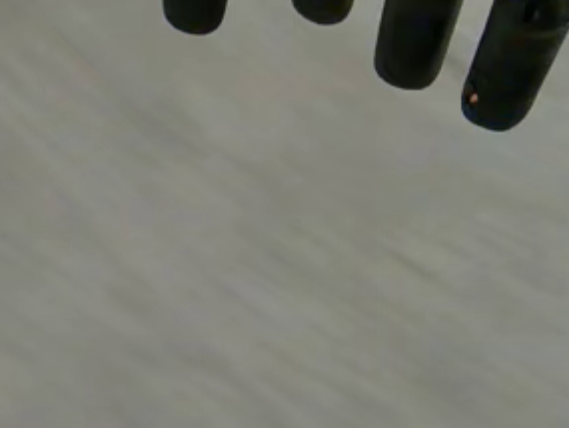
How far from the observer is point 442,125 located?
58.3 cm

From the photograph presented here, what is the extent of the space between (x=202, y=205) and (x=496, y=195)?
20.5 cm

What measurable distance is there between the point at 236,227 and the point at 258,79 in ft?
0.353

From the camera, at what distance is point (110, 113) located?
58.2 cm

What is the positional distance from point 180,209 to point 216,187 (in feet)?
0.100

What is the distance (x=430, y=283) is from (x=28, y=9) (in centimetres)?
35.7

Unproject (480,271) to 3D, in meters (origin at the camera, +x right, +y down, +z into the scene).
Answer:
(0.134, 0.041, 0.572)

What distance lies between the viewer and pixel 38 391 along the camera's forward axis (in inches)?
22.05

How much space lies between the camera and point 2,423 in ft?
1.829

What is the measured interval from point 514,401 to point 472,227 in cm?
12.4

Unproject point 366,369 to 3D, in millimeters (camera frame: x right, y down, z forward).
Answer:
(57, 110, 564)

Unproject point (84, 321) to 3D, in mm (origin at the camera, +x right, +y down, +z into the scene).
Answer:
(-147, 79, 566)

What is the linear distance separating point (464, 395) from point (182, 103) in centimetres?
28.9

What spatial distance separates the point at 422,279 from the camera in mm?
571

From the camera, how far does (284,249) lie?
573mm

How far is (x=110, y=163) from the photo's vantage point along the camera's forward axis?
57.8cm

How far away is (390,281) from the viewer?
57.1 centimetres

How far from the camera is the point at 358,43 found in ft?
1.930
